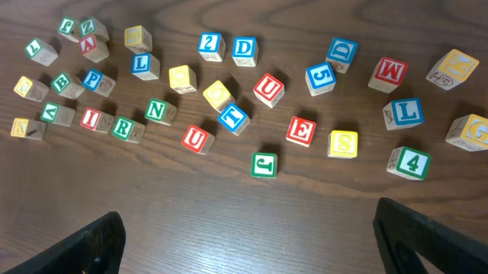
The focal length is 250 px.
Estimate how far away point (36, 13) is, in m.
0.48
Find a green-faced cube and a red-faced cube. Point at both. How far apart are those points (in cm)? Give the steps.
Green-faced cube: pixel (264, 160), depth ≈ 30.9 cm
Red-faced cube: pixel (300, 129), depth ≈ 30.6 cm
Difference across the image ≈ 5.9 cm
Depth difference = 30.9 - 30.6 = 0.3 cm
Total distance = sqrt(difference across the image^2 + depth difference^2) = sqrt(5.9^2 + 0.3^2) = 5.9 cm
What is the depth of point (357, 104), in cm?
32.5
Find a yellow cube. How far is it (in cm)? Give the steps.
Position in the image: (343, 139)
Edge pixels: (328, 143), (357, 145)
Size in the image = sqrt((357 - 328)^2 + (145 - 143)^2) = 29 px
Actual size ≈ 3.3 cm
Depth = focal length * actual size / size in the image = 250 * 3.3 / 29 = 28.4 cm
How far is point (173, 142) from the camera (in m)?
0.37
